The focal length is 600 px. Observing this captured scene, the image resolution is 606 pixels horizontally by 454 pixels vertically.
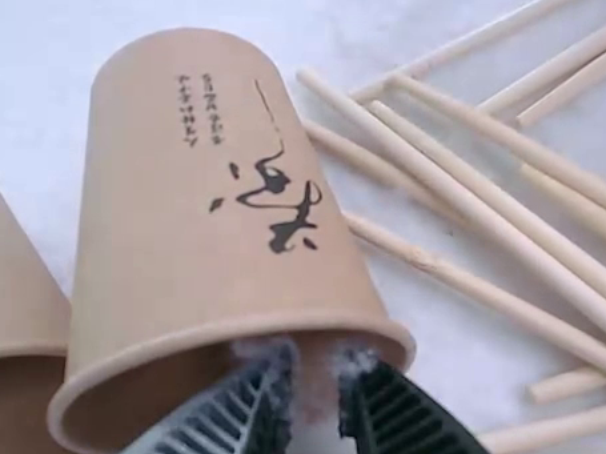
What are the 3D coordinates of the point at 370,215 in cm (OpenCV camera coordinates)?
(1.7, -0.3, 15.3)

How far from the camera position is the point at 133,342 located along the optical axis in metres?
0.091

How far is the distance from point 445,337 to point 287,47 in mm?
91

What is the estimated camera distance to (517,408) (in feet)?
0.436

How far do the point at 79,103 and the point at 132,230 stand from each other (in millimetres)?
100

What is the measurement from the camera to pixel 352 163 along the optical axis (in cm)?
15.7

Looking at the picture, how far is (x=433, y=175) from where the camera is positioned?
0.145 m

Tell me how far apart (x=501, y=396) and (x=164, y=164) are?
0.088 m

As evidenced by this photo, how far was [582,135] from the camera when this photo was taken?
14.2 cm

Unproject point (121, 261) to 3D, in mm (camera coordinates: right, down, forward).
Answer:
(-31, 6, 104)

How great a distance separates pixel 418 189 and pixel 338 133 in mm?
28

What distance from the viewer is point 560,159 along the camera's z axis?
0.138 metres

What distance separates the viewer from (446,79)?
0.155m

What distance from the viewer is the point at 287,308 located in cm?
9.3

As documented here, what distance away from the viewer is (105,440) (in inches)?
4.58

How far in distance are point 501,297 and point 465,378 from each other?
0.021 meters

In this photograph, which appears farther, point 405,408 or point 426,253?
point 426,253

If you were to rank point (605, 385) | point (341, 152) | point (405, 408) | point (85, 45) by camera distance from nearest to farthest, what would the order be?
point (405, 408) < point (605, 385) < point (341, 152) < point (85, 45)

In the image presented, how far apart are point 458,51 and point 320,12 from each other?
4.1 cm

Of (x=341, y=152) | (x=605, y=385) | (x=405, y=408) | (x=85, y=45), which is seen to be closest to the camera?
(x=405, y=408)

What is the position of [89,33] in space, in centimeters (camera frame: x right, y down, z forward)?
(-6.7, -6.1, 19.5)

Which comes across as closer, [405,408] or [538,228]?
[405,408]
